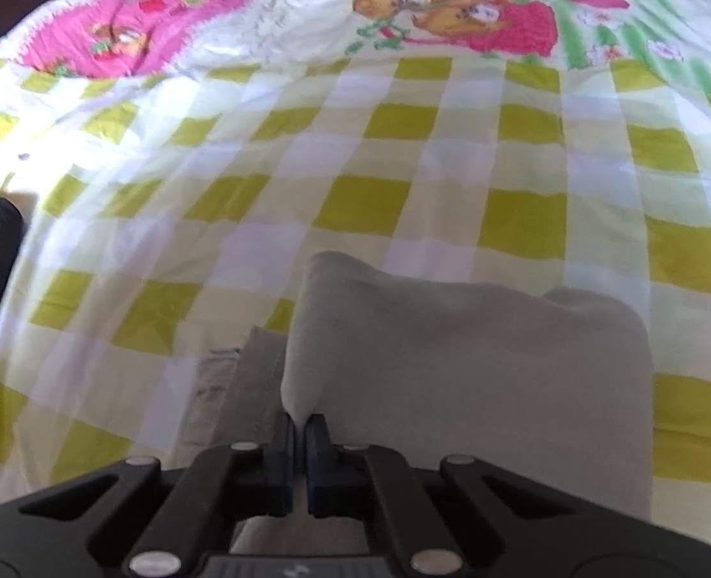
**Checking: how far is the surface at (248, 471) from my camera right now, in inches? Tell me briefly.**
The estimated depth of the surface at (248, 471) from the camera is 4 in.

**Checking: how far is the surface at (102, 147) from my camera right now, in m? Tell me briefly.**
The surface at (102, 147) lies at roughly 0.46 m from the camera.

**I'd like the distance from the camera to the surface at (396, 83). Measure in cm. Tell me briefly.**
The depth of the surface at (396, 83) is 44 cm.

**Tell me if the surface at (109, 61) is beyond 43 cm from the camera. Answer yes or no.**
Yes.

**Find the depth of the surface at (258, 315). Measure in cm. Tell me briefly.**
The estimated depth of the surface at (258, 315) from the camera is 28 cm.

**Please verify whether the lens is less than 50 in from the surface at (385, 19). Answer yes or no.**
Yes.

